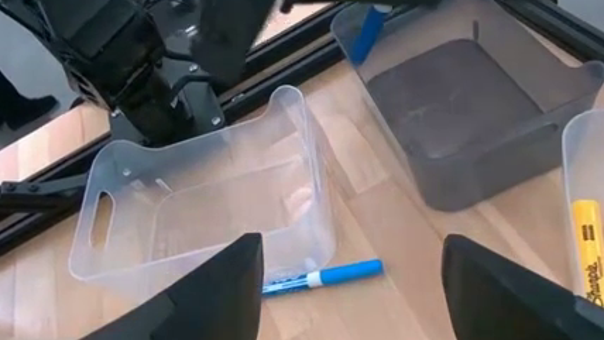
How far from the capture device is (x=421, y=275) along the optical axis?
33.1 centimetres

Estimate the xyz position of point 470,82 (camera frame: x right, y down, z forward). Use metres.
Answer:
(0.156, -0.081, 0.422)

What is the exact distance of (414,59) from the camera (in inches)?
18.25

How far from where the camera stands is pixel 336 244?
36.9 cm

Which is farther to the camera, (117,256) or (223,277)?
(117,256)

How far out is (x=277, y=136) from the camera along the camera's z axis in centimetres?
46.7

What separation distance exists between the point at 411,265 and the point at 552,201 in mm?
114

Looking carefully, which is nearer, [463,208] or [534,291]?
[534,291]

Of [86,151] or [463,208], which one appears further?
[86,151]

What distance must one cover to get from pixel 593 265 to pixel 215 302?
28.7 centimetres

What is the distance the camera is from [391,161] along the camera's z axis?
0.40 meters

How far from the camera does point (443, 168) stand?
0.30 meters

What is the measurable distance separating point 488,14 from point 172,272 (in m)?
0.36

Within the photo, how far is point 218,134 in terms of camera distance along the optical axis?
46.2 cm

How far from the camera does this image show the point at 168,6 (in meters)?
2.10

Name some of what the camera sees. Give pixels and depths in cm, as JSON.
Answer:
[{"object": "dark bin", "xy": [469, 109], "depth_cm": 40.4}]

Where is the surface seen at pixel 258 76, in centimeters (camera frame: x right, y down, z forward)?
(-4.9, -10.6, 52.9)

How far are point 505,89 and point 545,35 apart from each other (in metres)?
0.08
